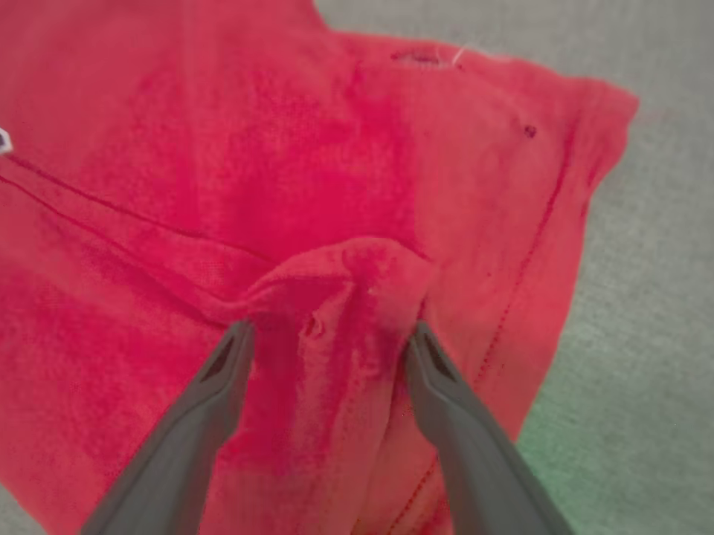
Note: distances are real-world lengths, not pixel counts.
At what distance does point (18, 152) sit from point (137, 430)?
135mm

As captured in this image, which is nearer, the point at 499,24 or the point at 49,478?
the point at 49,478

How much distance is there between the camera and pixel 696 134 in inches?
6.29

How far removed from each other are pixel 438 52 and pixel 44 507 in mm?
230

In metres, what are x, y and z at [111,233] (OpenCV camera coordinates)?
(-0.098, -0.013, 0.136)

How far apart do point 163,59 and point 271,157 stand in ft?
0.243

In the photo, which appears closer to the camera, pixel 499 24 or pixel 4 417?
pixel 4 417

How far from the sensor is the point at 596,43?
0.567 feet

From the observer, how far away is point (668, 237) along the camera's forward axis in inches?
5.73

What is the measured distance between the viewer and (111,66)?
6.05 inches

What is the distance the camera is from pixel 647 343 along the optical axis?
0.441 feet

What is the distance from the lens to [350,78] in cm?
15.0

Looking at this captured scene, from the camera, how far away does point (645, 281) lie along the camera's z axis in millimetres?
140

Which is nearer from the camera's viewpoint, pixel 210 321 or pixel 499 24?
pixel 210 321

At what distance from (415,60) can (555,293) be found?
0.343ft

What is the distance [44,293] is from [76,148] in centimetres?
6.4

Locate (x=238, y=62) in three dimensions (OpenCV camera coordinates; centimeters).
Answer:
(-5.1, -8.9, 15.2)

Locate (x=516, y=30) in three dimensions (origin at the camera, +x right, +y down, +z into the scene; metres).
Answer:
(0.074, -0.110, 0.174)

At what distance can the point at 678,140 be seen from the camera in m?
0.158

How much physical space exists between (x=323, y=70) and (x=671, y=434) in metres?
0.183

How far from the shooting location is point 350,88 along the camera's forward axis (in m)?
0.149
